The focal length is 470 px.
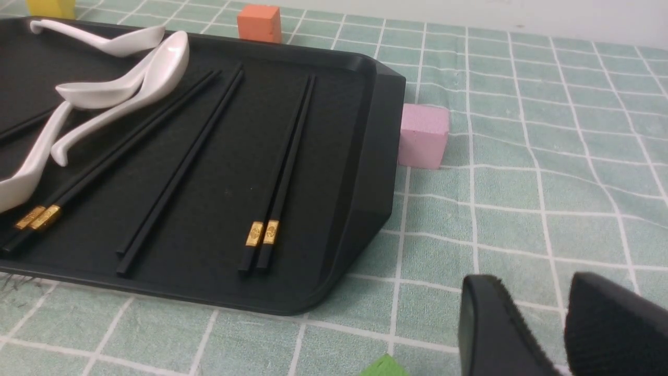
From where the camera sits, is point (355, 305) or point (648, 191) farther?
point (648, 191)

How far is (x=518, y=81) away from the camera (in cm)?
49.9

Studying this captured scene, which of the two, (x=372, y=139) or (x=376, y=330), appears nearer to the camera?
(x=376, y=330)

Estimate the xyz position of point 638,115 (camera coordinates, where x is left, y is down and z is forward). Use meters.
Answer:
(-0.281, -0.078, 0.454)

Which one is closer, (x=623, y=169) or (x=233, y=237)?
(x=233, y=237)

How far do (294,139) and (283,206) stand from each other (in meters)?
0.077

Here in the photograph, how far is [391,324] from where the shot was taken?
26.6cm

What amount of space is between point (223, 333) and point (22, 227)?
157 millimetres

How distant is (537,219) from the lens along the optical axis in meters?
0.332

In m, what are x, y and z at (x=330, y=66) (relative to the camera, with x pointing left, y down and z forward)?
(0.014, -0.134, 0.484)

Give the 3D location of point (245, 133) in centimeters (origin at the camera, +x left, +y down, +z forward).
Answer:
(8.3, -5.3, 39.9)

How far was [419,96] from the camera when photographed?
47.2 cm

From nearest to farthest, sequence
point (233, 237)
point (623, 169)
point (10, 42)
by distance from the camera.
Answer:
point (233, 237) < point (623, 169) < point (10, 42)

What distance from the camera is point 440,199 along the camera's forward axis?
1.133 ft

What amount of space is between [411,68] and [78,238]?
0.364 metres

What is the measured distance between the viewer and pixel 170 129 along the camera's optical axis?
40.0 cm

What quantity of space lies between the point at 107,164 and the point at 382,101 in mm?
218

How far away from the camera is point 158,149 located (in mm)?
380

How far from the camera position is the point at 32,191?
329mm

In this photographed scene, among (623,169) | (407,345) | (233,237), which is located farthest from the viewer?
(623,169)

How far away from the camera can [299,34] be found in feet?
1.897

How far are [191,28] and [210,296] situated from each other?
0.427 metres

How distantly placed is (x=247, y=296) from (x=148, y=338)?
56 millimetres
